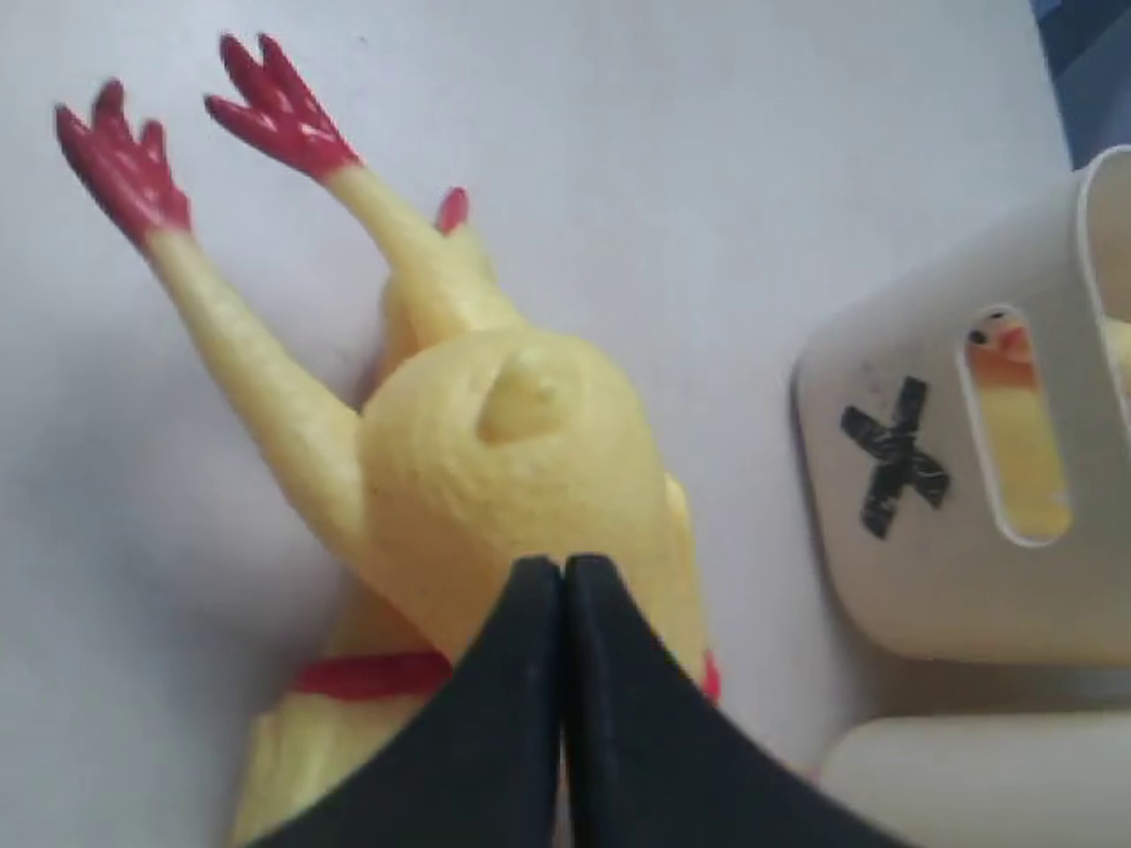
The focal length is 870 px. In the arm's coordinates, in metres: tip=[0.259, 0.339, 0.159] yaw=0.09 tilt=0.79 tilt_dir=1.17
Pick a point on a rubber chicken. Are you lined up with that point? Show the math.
Rubber chicken: pixel (500, 446)
Spot straight below the gripper: (325, 648)
Offset right in the image ~ 0.017 m
Offset up in the image ~ 0.041 m
Image right, in the arm's axes = (cos(yaw), sin(yaw)) = (cos(0.09), sin(0.09)) = (0.996, 0.090)
Image up, in the arm's axes = (-sin(yaw), cos(yaw)) = (-0.090, 0.996)
Move = offset right * image right + offset up * image up = 0.017 * (0.996, 0.090) + 0.041 * (-0.090, 0.996) = (0.013, 0.042) m
New position = tip + move = (0.259, 0.339) + (0.013, 0.042) = (0.272, 0.381) m
Distance to move = sqrt(0.013**2 + 0.042**2) = 0.044 m
Lined up (within 0.02 m)? 0.044 >= 0.02, so no
